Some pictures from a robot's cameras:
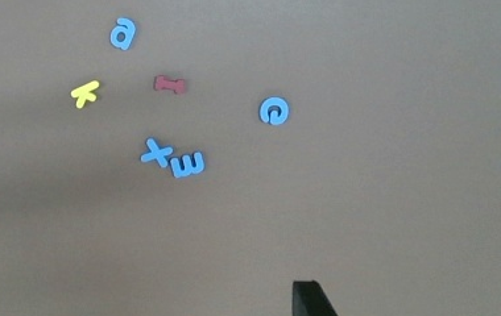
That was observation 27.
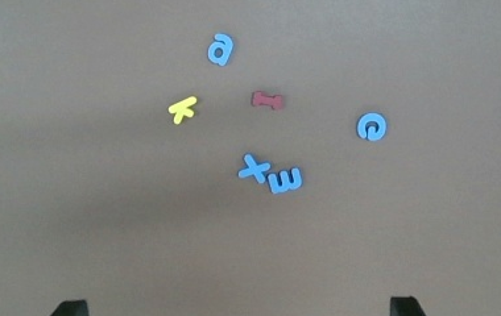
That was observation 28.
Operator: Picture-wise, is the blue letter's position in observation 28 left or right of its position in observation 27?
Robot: Right
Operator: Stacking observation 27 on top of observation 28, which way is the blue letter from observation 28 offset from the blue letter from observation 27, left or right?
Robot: Right
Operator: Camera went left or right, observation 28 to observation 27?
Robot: Right
